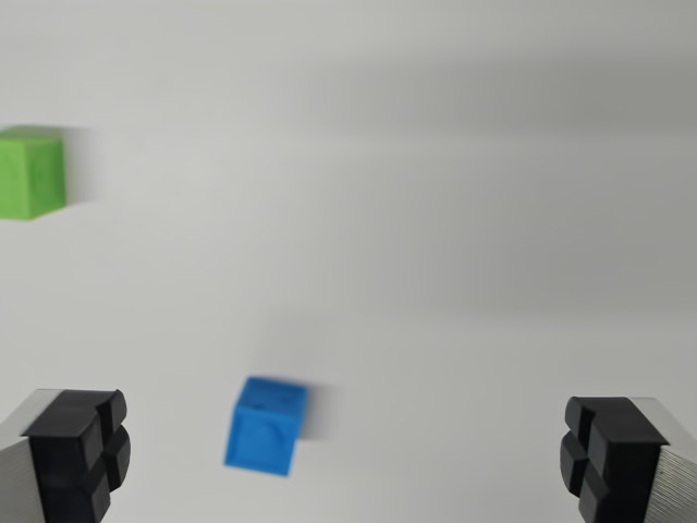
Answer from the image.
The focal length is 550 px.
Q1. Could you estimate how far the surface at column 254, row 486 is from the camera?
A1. ~51 cm.

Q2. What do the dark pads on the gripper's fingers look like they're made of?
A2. They look like they're made of black rubber or plastic.

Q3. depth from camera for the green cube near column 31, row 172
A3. ~39 cm.

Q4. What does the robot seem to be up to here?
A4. Probably getting ready to pick up a block

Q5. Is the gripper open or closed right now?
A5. Wide open

